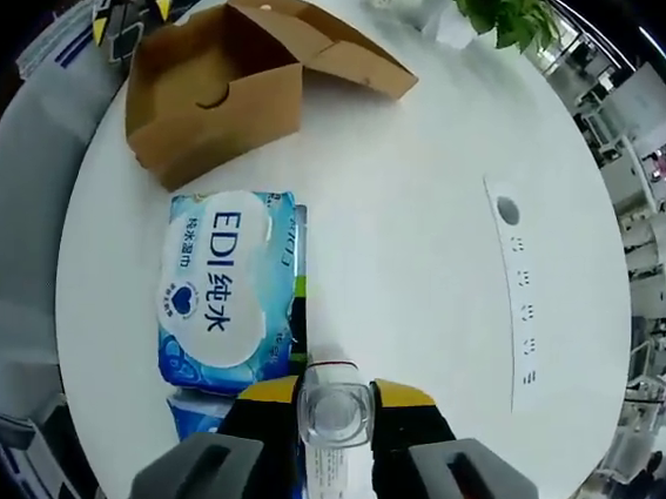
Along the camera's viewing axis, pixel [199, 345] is 11.8 centimetres out.
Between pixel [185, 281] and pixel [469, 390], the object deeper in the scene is pixel [469, 390].
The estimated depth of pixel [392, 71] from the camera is 20.3 centimetres.
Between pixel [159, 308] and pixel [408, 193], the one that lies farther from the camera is pixel [408, 193].
